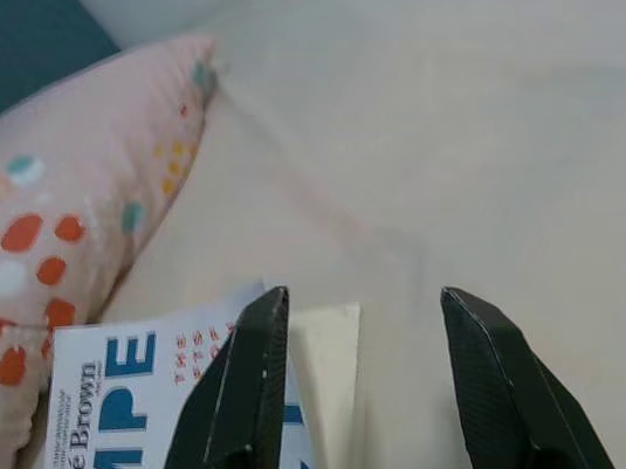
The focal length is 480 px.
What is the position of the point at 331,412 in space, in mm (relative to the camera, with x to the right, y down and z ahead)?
(9, 88, 233)

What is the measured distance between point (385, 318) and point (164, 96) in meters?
0.412

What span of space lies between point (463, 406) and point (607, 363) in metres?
0.135

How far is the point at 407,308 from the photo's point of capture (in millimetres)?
256

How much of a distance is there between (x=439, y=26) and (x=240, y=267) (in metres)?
0.289

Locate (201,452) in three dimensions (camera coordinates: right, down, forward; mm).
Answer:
(-15, 30, 66)

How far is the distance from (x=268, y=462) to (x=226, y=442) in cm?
1.2

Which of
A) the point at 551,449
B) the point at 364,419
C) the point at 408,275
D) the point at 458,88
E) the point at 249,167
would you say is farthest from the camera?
the point at 249,167

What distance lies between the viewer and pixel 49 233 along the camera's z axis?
0.392 meters

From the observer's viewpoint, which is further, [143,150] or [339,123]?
[143,150]

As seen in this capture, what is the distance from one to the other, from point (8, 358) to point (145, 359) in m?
0.126

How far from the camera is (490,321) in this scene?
3.56 inches

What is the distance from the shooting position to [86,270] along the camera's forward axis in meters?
0.407

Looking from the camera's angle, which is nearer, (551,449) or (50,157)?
(551,449)

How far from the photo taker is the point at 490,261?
0.248 m

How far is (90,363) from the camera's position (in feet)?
1.009

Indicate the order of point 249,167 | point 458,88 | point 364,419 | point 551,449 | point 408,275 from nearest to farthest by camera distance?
1. point 551,449
2. point 364,419
3. point 408,275
4. point 458,88
5. point 249,167

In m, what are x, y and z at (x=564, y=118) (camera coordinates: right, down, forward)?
(0.154, -0.071, 0.287)

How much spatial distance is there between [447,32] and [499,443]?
422mm

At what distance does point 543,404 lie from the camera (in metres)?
0.072

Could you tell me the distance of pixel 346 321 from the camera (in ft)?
0.882

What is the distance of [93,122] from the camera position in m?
0.493

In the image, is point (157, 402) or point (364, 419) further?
point (157, 402)
